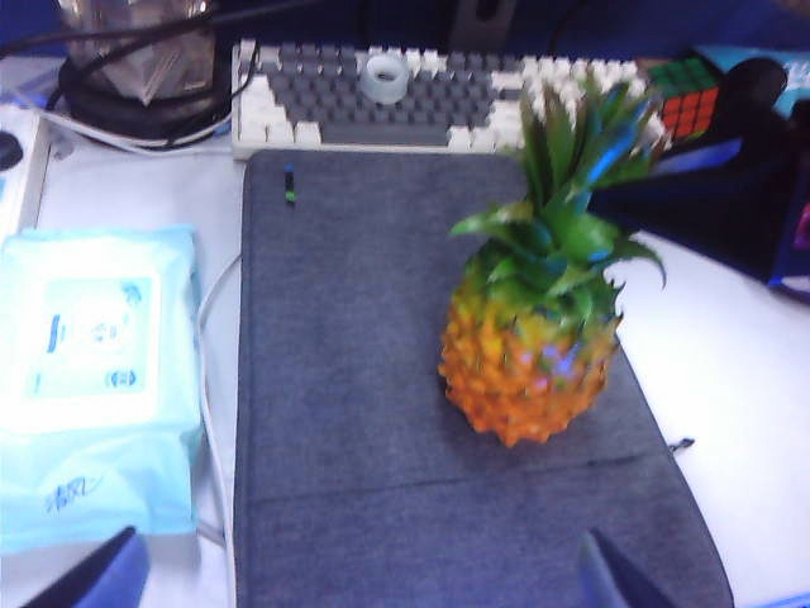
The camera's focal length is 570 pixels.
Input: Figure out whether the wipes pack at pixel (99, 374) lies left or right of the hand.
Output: Left, I think.
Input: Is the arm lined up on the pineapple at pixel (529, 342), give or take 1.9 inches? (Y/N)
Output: N.
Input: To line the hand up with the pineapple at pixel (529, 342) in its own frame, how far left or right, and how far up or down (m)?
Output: The in-plane displacement from the gripper axis to the pineapple at pixel (529, 342) amounts to 0.07 metres right and 0.09 metres down.
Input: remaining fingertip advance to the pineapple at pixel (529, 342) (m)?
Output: 0.19 metres.
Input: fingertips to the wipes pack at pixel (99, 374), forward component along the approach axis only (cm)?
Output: 19 centimetres more.
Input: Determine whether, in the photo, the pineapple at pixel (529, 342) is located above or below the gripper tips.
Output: The pineapple at pixel (529, 342) appears above the gripper tips in the photo.
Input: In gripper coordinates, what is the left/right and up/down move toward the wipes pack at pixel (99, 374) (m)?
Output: It's 0.17 metres left and 0.11 metres down in the gripper's frame.
